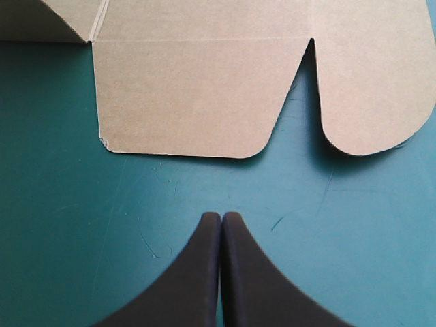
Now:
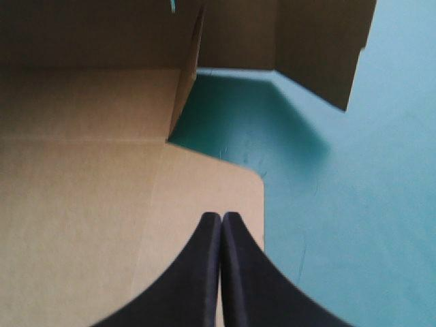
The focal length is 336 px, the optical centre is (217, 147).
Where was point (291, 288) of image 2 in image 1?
on the gripper
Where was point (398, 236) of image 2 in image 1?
out of view
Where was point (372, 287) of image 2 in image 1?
[407, 221]
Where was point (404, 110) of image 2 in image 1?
out of view
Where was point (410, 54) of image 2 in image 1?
out of view
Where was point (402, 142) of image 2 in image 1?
out of view
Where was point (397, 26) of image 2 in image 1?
out of view
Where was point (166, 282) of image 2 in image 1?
on the gripper
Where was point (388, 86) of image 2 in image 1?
out of view
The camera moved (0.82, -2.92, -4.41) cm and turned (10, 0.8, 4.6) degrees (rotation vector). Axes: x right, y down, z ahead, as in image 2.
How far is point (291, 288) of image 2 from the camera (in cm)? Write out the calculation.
In image 1: it moves with the camera, so can't triangulate
Depth by eye ~ 7.4 cm
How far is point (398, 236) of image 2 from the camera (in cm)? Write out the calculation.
In image 1: out of view, so can't triangulate
Depth by eye ~ 27.0 cm
